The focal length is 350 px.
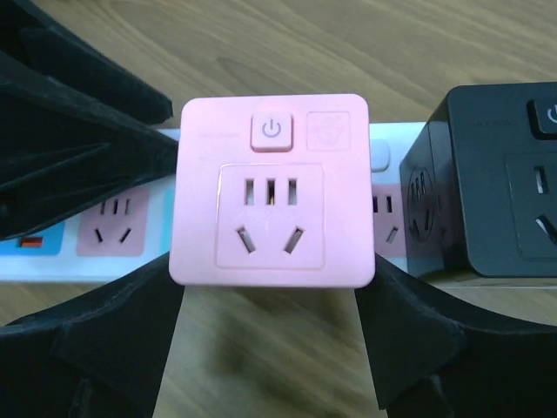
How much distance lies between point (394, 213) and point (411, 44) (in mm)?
112

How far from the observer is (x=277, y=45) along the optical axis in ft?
0.688

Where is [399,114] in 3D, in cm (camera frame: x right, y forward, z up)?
(6.7, 19.2, 5.4)

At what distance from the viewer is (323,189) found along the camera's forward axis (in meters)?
0.096

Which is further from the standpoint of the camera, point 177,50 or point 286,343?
point 177,50

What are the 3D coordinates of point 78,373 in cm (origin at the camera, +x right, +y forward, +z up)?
(-4.3, 7.3, -3.5)

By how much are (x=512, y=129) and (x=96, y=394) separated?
131mm

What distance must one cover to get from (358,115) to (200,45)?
0.514 feet

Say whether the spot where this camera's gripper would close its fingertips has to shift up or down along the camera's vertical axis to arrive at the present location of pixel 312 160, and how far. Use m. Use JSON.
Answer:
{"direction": "up", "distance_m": 0.034}

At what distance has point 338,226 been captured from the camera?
0.306 ft

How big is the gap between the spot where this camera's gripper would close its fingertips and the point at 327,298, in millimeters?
46

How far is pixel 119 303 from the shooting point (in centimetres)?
9.2

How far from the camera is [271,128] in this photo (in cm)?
10.0

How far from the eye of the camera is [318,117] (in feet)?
0.330

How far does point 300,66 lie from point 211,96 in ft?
0.184

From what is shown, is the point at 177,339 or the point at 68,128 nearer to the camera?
the point at 68,128

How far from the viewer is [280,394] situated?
0.167 meters

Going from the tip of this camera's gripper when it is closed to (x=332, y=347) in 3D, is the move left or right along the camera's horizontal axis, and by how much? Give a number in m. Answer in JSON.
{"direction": "right", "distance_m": 0.031}

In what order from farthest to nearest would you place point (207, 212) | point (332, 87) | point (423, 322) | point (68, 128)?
point (332, 87) > point (68, 128) > point (207, 212) > point (423, 322)

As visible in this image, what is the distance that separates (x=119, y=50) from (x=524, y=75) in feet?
0.802

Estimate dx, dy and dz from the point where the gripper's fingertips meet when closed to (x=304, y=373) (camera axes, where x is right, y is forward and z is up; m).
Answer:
(0.017, 0.019, -0.060)

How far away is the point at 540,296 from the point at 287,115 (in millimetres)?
156

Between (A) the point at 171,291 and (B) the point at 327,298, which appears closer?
(A) the point at 171,291

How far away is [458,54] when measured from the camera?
0.645 ft

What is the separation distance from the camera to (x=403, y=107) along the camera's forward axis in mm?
193

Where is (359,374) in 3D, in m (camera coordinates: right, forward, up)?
(0.039, 0.165, -0.078)

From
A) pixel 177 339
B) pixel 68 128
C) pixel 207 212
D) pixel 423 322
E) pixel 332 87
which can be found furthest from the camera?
pixel 332 87
